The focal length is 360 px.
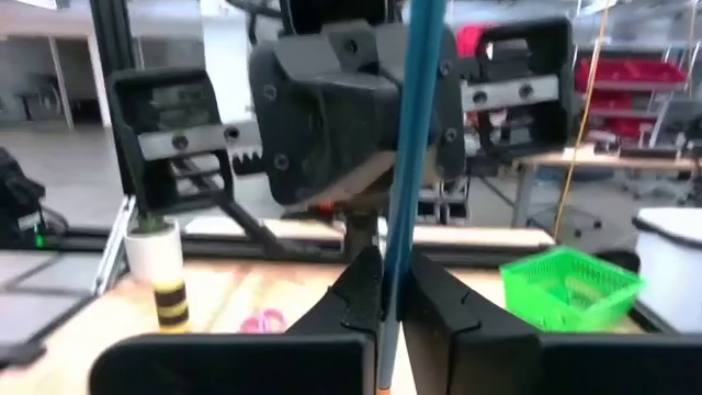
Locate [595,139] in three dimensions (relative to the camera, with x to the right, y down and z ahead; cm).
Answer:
(158.9, -39.2, 231.6)

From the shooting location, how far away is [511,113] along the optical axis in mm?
161

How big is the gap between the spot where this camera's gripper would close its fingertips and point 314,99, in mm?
61

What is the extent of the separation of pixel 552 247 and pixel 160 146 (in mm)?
666

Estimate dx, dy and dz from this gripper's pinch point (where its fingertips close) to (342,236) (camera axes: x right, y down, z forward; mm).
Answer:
(-29, 48, 538)

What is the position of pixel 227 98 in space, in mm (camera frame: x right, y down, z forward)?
(-1764, -1427, 4993)

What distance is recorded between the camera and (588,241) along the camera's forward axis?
2663 mm

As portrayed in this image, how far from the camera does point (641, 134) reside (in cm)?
399.3

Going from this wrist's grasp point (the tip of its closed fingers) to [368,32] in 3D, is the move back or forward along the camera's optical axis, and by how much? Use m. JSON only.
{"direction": "forward", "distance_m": 0.022}

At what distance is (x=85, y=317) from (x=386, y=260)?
0.511m

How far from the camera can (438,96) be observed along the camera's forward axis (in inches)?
5.11

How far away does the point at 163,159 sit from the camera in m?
0.145

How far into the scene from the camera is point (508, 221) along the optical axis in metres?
2.953

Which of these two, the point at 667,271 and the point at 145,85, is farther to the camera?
the point at 667,271

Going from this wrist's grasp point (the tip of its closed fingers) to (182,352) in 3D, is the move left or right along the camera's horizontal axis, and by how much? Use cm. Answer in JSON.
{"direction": "left", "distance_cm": 2.8}

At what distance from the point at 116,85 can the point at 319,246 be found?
1.629 feet

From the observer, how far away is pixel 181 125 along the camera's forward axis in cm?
14.4

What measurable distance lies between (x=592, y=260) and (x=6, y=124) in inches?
288.04

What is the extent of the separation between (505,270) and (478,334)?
0.454m

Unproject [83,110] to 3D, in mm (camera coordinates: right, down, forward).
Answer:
(-4248, -1411, 5564)

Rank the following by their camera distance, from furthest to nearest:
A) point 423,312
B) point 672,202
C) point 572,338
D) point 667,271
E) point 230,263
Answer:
point 672,202, point 667,271, point 230,263, point 423,312, point 572,338

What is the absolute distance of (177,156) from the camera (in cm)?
14.3

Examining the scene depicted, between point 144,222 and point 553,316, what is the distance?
1.867ft

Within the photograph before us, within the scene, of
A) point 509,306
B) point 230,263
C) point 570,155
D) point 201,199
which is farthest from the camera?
point 570,155

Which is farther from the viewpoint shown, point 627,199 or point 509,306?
point 627,199

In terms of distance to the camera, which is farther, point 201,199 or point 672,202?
point 672,202

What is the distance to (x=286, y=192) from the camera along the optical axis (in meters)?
0.134
